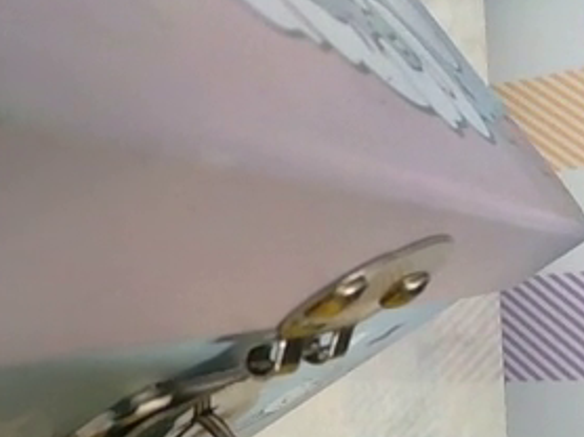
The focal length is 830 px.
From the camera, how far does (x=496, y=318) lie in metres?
0.648

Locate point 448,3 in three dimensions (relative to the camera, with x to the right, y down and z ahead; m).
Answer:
(0.110, -0.154, 0.620)

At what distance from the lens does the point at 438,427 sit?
48.7cm

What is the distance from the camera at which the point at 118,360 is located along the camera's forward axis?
0.228 ft

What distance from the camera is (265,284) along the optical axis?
76 millimetres

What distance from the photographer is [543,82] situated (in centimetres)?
76.8

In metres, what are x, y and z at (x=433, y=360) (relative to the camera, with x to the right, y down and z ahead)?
(0.081, 0.083, 0.496)

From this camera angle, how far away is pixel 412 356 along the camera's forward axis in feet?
1.509

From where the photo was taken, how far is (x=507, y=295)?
0.737 m

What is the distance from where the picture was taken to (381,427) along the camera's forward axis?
0.405 meters

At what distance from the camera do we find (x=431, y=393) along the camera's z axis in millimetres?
484
